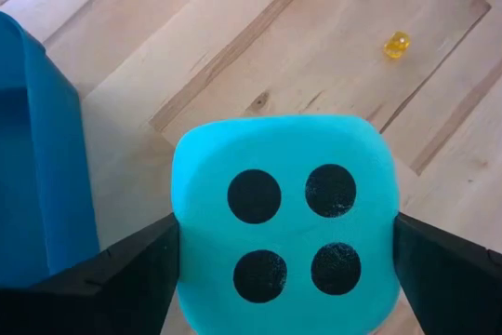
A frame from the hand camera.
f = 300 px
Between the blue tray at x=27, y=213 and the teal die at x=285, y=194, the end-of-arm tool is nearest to the teal die.
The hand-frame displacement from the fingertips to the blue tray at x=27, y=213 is 16.8 cm to the left, 4.1 cm down and 8.2 cm forward.
